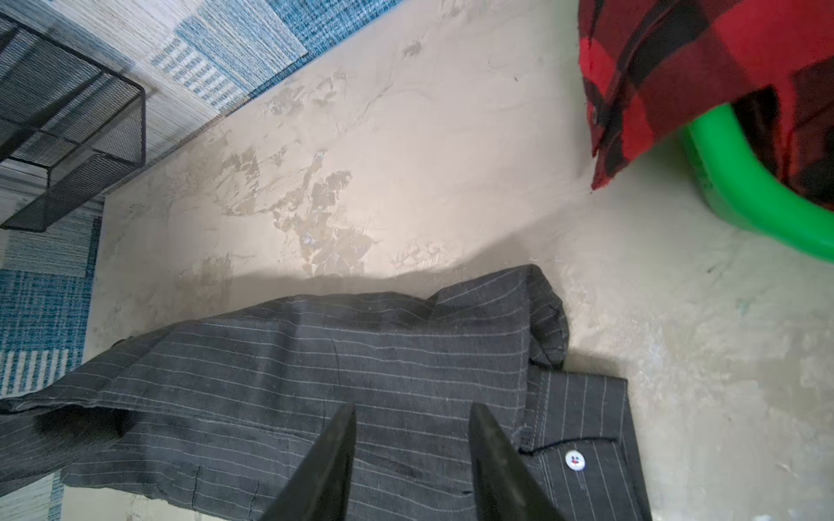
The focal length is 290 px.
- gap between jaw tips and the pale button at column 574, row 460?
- About 16.7 centimetres.
